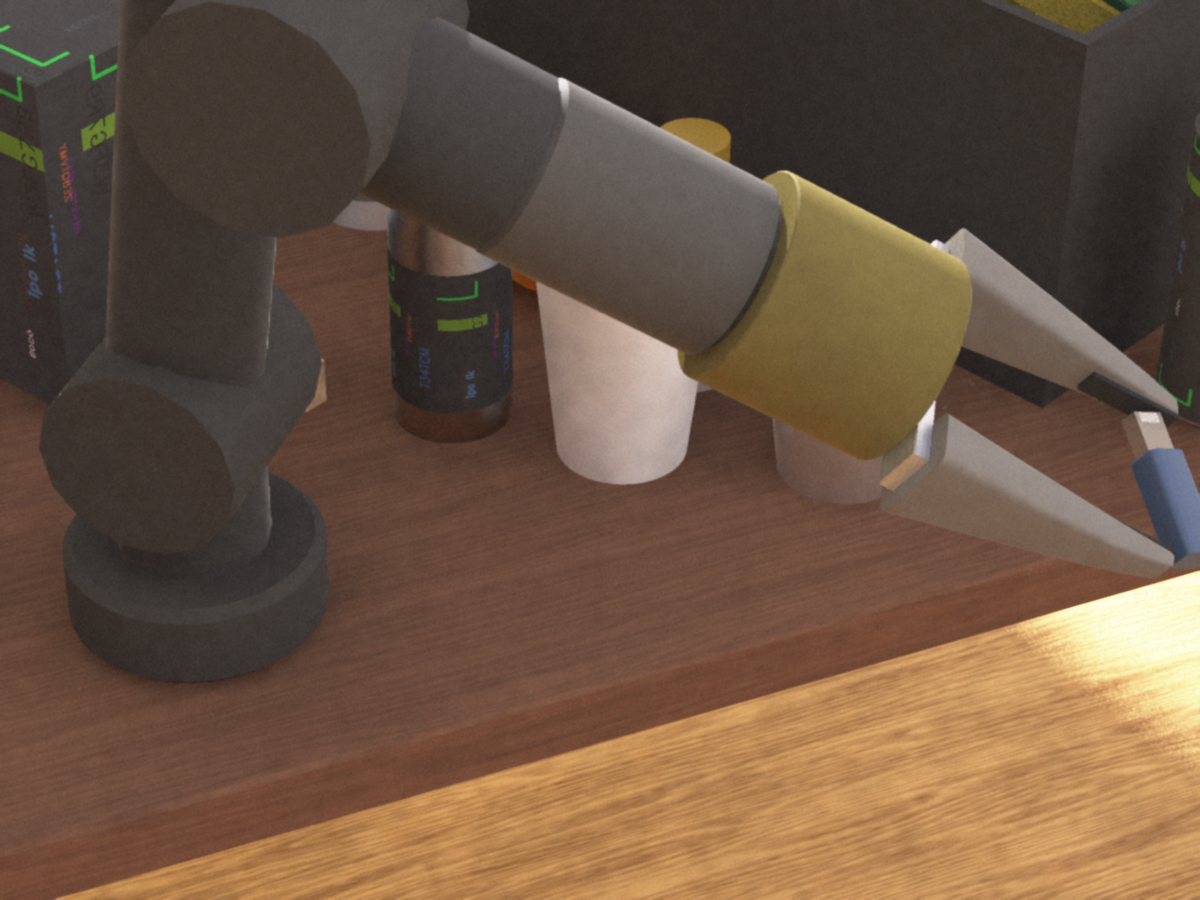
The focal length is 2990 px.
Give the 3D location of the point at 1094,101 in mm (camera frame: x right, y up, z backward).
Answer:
(192, 135, -1162)

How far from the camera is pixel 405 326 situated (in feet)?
3.901

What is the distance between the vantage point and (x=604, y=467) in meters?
1.189

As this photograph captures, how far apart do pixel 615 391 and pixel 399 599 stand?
0.117 metres

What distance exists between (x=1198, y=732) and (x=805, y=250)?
4.099ft

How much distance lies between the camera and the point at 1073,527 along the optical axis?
919 mm

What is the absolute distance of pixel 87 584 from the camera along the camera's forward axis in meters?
1.086

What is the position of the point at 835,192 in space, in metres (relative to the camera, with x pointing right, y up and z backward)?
(0.100, 0.109, -1.270)

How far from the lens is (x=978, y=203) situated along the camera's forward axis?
1.215m

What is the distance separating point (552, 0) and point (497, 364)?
0.220 m

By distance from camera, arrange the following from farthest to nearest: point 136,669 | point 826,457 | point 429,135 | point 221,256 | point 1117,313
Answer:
point 1117,313
point 826,457
point 136,669
point 221,256
point 429,135

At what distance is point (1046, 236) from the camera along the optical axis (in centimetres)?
119.6

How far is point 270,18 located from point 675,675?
37.7 centimetres

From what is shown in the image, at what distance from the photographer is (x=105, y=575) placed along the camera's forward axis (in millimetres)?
1087

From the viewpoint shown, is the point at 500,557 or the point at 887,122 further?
the point at 887,122

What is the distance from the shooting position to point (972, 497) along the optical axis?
0.907 m

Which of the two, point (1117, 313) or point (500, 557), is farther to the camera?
point (1117, 313)
